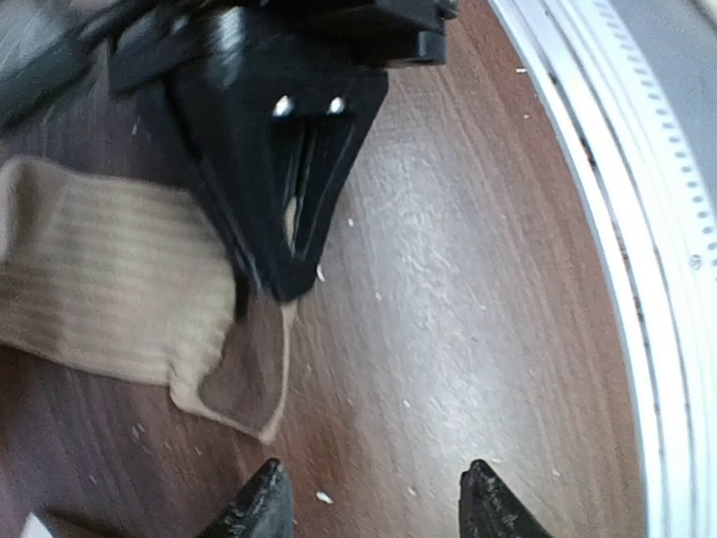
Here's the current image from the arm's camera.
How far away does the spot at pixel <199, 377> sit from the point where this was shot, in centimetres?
13.3
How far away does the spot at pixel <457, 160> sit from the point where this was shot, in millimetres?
168
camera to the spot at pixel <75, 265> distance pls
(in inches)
5.2
